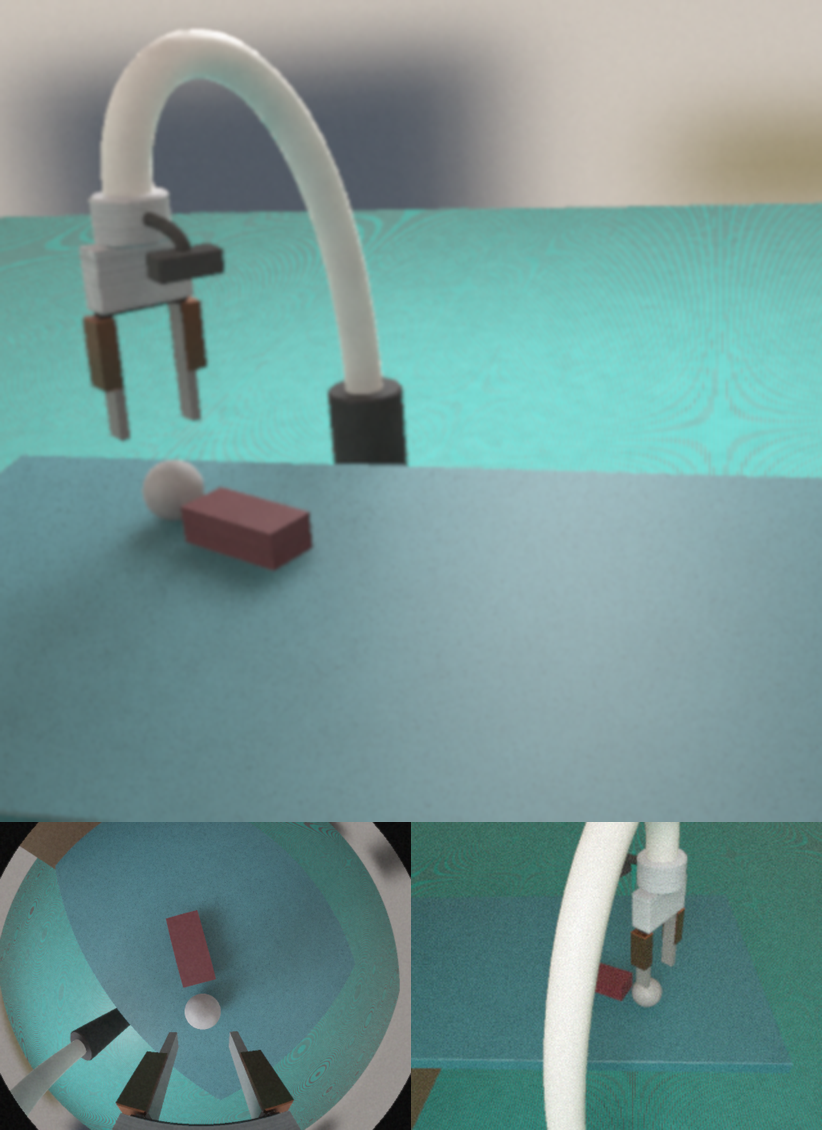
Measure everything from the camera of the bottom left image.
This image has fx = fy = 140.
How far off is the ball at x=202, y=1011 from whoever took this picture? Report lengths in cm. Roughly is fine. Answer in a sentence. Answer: The camera's distance to the ball at x=202, y=1011 comes out to 20 cm.
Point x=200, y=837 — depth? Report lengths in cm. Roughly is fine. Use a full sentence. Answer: The estimated depth of point x=200, y=837 from the camera is 23 cm.
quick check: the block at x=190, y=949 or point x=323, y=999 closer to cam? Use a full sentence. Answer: Checking the block at x=190, y=949 against point x=323, y=999, the one with less depth is the block at x=190, y=949.
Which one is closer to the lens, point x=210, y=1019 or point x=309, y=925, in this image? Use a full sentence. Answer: In the depth comparison of point x=210, y=1019 and point x=309, y=925, the closer one is point x=210, y=1019.
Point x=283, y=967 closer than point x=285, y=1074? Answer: yes
